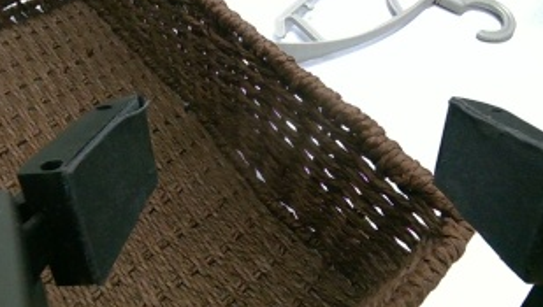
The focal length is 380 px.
Tell me which of the surface at (x=477, y=48) and the surface at (x=389, y=265) sits nearer to the lens. Answer in a sentence.

Between the surface at (x=477, y=48) and the surface at (x=389, y=265), the one more in the foreground is the surface at (x=389, y=265).

Tell me which of the surface at (x=14, y=265) and the surface at (x=380, y=23) sits nearer to the lens. Answer in a sentence.

Between the surface at (x=14, y=265) and the surface at (x=380, y=23), the one more in the foreground is the surface at (x=14, y=265).

Tell me which of the surface at (x=405, y=206) and the surface at (x=454, y=46) sits nearer to the lens. Answer in a sentence.

Between the surface at (x=405, y=206) and the surface at (x=454, y=46), the one more in the foreground is the surface at (x=405, y=206).

distance from camera to the surface at (x=380, y=7)? A rough figure will do. Answer in a sentence.

The surface at (x=380, y=7) has a depth from the camera of 40 cm.

What distance is there between the surface at (x=14, y=265) and the surface at (x=405, y=206)? A rough figure will do. Answer in a sentence.

The vector from the surface at (x=14, y=265) to the surface at (x=405, y=206) has a length of 13 cm.

